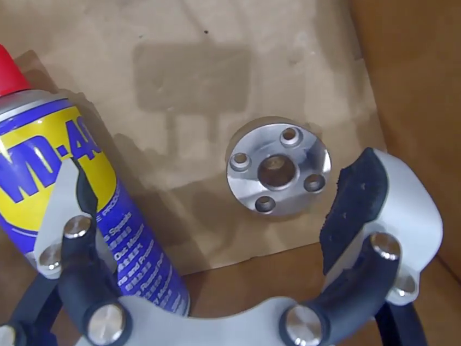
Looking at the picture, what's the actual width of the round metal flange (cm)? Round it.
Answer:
Measured across, the round metal flange comes to 6 centimetres.
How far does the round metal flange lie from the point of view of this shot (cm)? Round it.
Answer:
The z-distance from the camera to the round metal flange is 15 centimetres.
